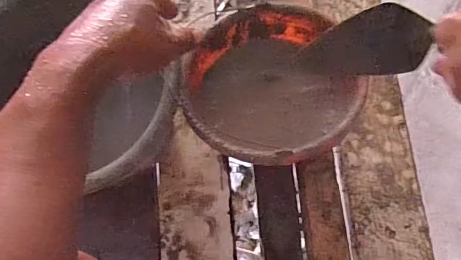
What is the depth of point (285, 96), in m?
0.559
